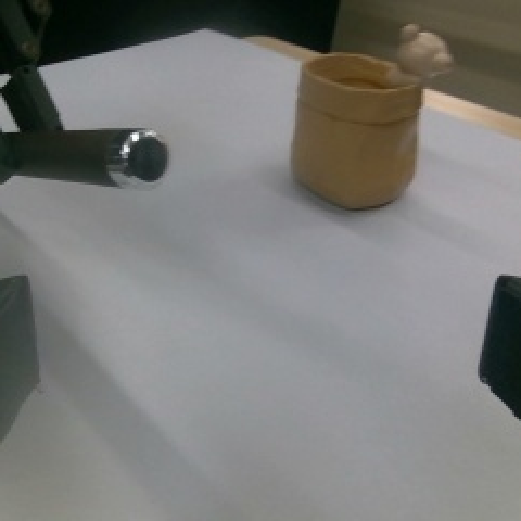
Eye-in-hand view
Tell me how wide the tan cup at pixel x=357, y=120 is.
About 7.4 cm.
